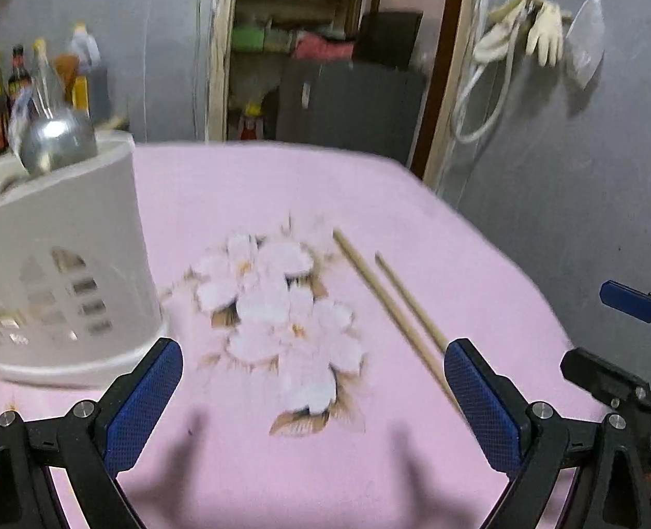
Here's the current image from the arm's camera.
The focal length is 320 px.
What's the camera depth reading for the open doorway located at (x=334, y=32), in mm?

1606 mm

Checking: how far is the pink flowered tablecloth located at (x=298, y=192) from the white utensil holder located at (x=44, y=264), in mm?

291 mm

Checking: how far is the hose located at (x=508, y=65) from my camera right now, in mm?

645 mm

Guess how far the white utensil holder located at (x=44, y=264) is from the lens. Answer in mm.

94 mm

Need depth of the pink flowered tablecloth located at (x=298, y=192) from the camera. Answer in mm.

359 mm

